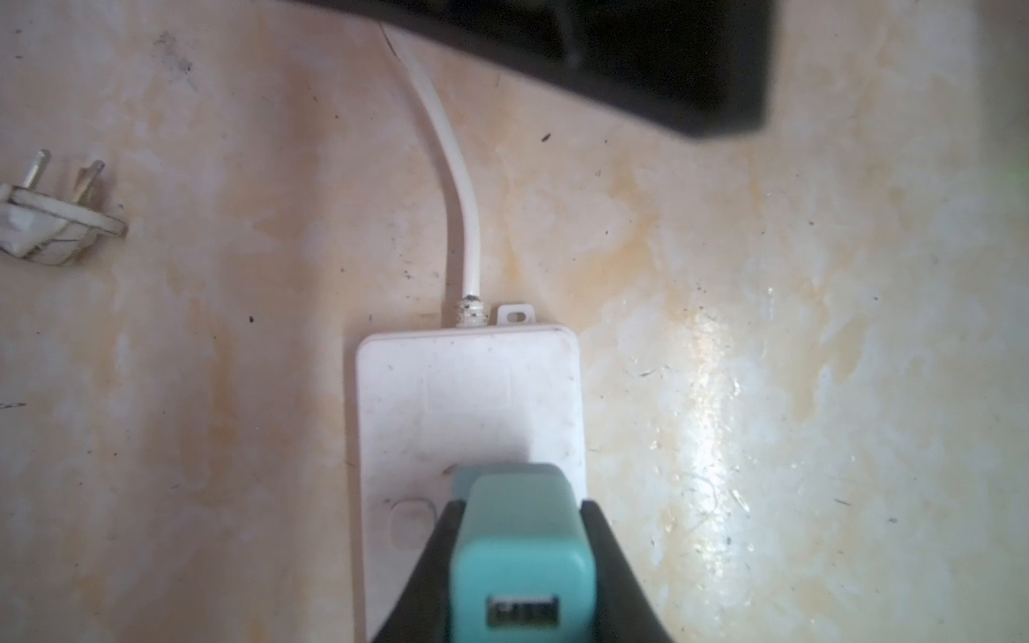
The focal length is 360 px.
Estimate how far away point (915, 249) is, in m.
0.155
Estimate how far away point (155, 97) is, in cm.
15.7
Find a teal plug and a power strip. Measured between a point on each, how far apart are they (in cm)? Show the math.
Teal plug: pixel (520, 556), depth ≈ 6.2 cm
Power strip: pixel (468, 401), depth ≈ 12.3 cm
Offset in the image plane ≈ 2.2 cm
Depth offset = 12.3 - 6.2 = 6.1 cm
Straight-line distance = √(offset in the image plane² + depth offset²) = √(2.2² + 6.1²) = 6.5 cm
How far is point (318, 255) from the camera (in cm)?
15.5
